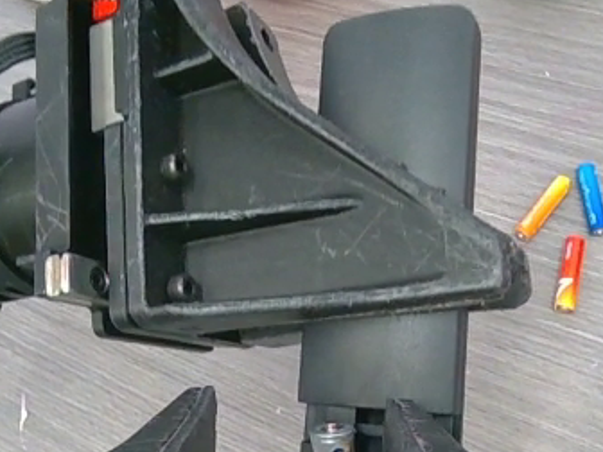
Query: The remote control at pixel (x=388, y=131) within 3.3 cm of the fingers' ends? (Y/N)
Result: N
